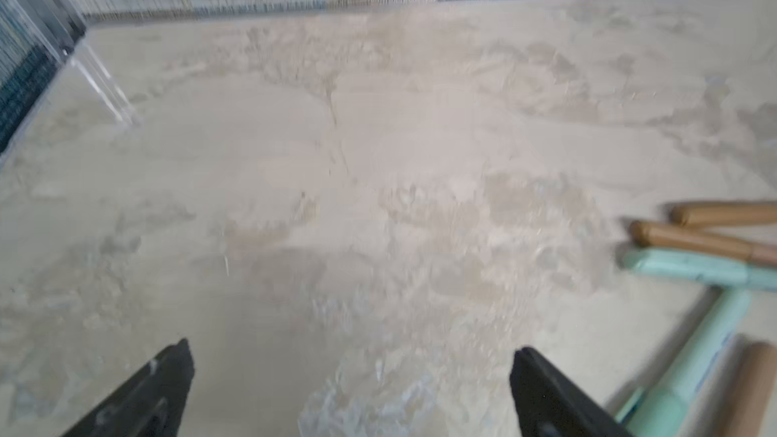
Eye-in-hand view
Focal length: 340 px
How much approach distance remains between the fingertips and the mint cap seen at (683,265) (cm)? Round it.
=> about 8cm
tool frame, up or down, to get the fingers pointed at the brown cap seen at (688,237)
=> down
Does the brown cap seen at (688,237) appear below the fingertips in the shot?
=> no
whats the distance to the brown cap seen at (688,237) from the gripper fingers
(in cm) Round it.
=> about 23cm
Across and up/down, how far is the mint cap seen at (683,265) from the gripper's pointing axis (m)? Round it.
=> right by 0.19m, down by 0.04m
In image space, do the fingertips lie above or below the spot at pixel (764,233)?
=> below
